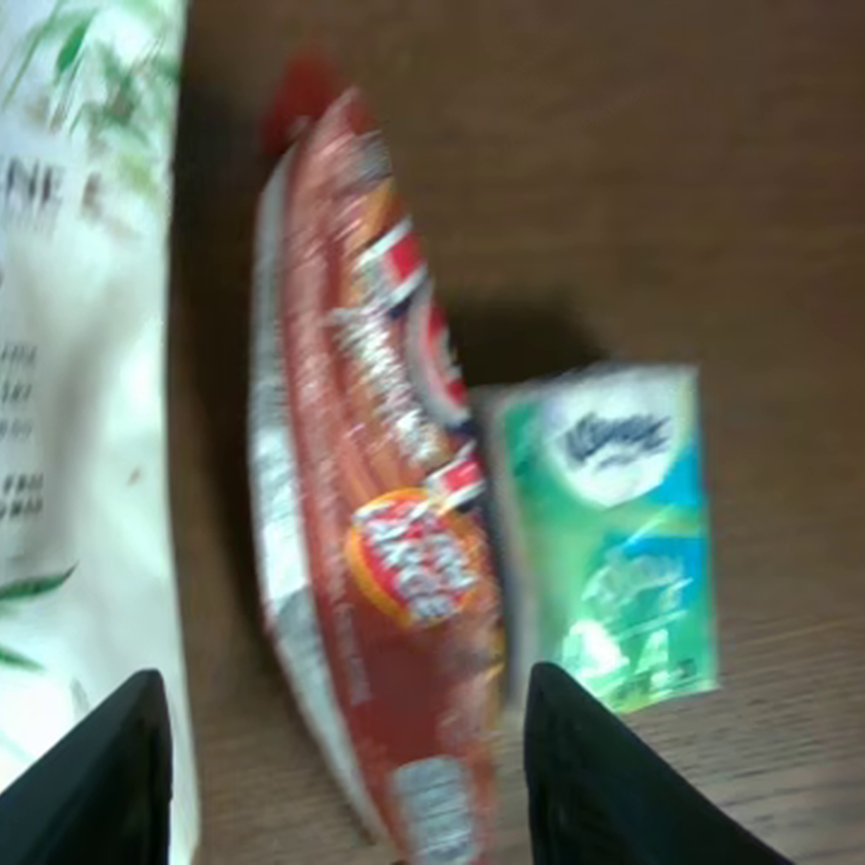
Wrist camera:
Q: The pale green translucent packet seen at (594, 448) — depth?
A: around 162 millimeters
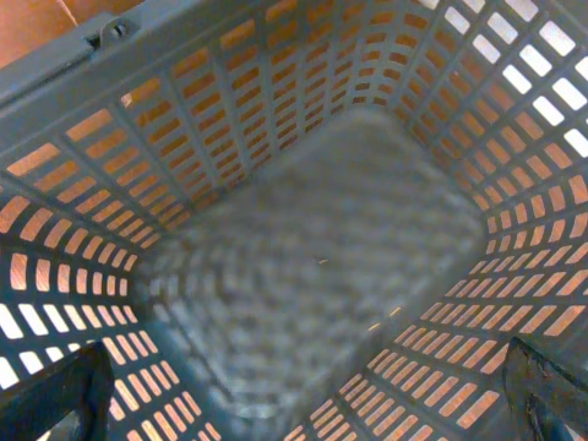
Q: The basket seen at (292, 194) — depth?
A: around 452 millimeters
